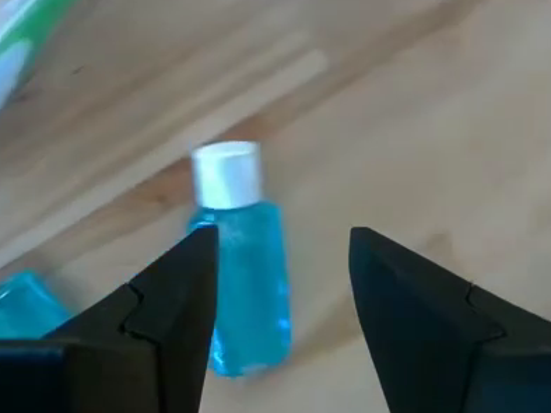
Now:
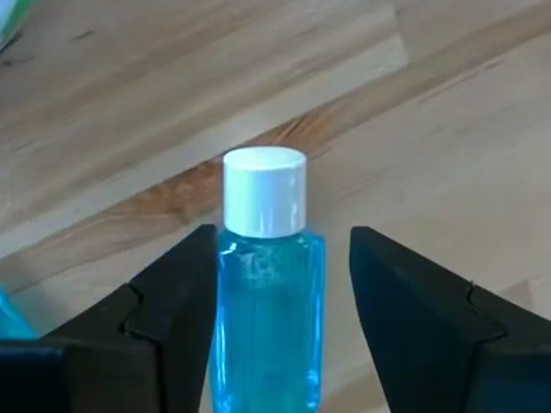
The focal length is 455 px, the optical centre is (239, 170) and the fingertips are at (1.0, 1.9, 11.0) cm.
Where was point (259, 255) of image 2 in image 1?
[229, 222]
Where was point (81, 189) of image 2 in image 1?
[86, 189]
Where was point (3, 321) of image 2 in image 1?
[33, 303]
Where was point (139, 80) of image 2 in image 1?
[124, 100]
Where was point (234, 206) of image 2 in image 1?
[206, 187]
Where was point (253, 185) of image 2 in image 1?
[220, 168]
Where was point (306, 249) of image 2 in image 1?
[266, 215]
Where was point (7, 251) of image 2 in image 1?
[34, 244]
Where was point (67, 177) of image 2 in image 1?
[75, 180]
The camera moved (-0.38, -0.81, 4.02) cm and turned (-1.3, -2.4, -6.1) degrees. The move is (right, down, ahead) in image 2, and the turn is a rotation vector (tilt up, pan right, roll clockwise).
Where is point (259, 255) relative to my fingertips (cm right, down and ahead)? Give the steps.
In image 1: (229, 222)
Lens distortion: small
Without the rotation = (229, 222) rotated by (1.3, 2.4, 6.1) degrees = (243, 211)
Parallax in y = 211 - 255 = -44 px
Pixels from centre = 211 - 170 = 41 px
Depth = (focal length · move down - pixels from centre · move ahead) / parallax = (455 · (-0.81) - 41 · 4.02) / (-44) = (-368.55 - 164.82) / (-44) = -533.37 / (-44) = 12.1 cm
Right of the camera = (x - centre x) · depth / focal length = (259 - 239) · 12.1 / 455 = 0.5 cm
Down from the camera = (y - centre y) · depth / focal length = (255 - 170) · 12.1 / 455 = 2.3 cm
Offset = (right, down, depth) - fingertips = (0.5, 2.3, 12.1) - (1.0, 1.9, 11.0) = (-0.5, 0.4, 1.1) cm
Between the fingers? maybe
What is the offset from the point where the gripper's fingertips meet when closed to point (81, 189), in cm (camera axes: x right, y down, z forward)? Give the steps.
In image 1: (86, 189)
Lens distortion: small
Without the rotation = (86, 189) rotated by (1.3, 2.4, 6.1) degrees = (106, 163)
Parallax in y = 163 - 189 = -26 px
Pixels from centre = 163 - 170 = -7 px
Depth = (focal length · move down - pixels from centre · move ahead) / parallax = (455 · (-0.81) - (-7) · 4.02) / (-26) = (-368.55 - (-28.14)) / (-26) = -340.41 / (-26) = 13.1 cm
Right of the camera = (x - centre x) · depth / focal length = (81 - 239) · 13.1 / 455 = -4.5 cm
Down from the camera = (y - centre y) · depth / focal length = (189 - 170) · 13.1 / 455 = 0.5 cm
Offset = (right, down, depth) - fingertips = (-4.5, 0.5, 13.1) - (1.0, 1.9, 11.0) = (-5.5, -1.4, 2.1) cm
Between the fingers? no
